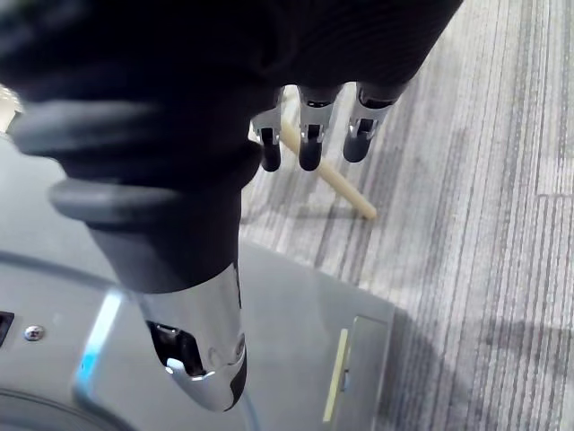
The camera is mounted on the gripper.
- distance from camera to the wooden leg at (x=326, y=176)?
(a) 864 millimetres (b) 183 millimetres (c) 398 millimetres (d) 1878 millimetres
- c
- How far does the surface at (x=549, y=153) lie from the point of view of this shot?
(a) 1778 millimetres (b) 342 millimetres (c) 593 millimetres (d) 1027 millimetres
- b
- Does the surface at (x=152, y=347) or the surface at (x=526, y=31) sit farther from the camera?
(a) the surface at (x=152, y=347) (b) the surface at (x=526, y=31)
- b
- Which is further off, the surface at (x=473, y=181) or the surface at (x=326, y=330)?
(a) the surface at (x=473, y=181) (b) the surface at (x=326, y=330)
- a
